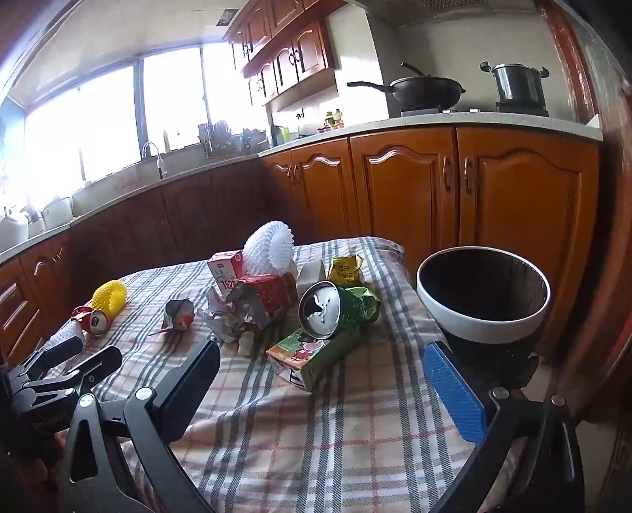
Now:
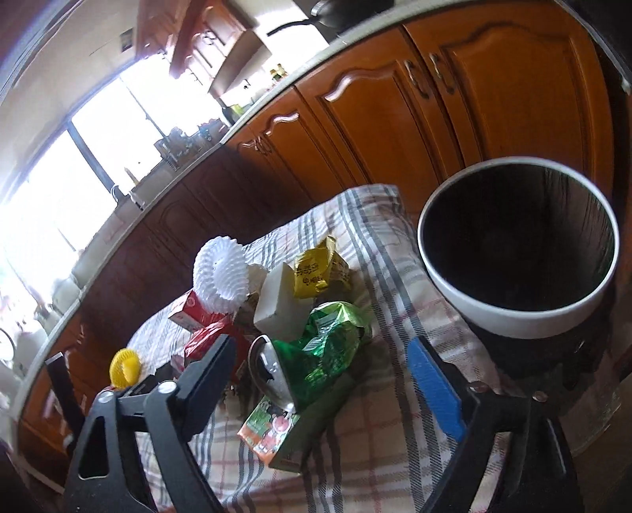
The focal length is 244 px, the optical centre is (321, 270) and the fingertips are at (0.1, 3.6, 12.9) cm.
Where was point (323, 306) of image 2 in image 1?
[354, 287]
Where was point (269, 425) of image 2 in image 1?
[300, 347]
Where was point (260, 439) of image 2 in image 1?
[292, 354]
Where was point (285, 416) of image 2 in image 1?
[316, 342]
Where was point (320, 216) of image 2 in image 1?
[344, 245]
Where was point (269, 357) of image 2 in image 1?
[325, 295]
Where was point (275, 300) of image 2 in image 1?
[316, 276]
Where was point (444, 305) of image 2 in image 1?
[426, 312]
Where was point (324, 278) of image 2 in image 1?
[352, 276]
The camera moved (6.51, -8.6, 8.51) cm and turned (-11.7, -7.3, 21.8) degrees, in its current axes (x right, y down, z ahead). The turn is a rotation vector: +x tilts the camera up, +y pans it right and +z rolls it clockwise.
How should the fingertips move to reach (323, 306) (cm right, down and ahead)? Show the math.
Same point in image 1: (354, 287)
Lens distortion: small
Corrected for the turn = (354, 287) rotated by (11.7, 7.3, -21.8) degrees = (381, 218)
Disparity in y = 218 - 306 = -88 px
Pixels from centre = 218 - 270 = -52 px
Depth = (focal length × move down - pixels from centre × move ahead) / disparity = (244 × (-8.6) - (-52) × 8.51) / (-88) = (-2098.4 - (-442.52)) / (-88) = -1655.88 / (-88) = 18.8 cm
Right of the camera = (x - centre x) × depth / focal length = (323 - 321) × 18.8 / 244 = 0.2 cm
Down from the camera = (y - centre y) × depth / focal length = (306 - 270) × 18.8 / 244 = 2.8 cm
Offset = (right, down, depth) - fingertips = (0.2, 2.8, 18.8) - (0.1, 3.6, 12.9) = (0.1, -0.8, 5.9) cm
Between the fingers? no
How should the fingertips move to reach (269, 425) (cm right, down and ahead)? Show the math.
Same point in image 1: (300, 347)
Lens distortion: too large to triangulate
Depth by eye ≈ 14.6 cm
Right of the camera ≈ -3.7 cm
Down from the camera ≈ 11.1 cm
Offset = (right, down, depth) - fingertips = (-3.7, 11.1, 14.6) - (0.1, 3.6, 12.9) = (-3.8, 7.5, 1.7) cm
Between the fingers? no
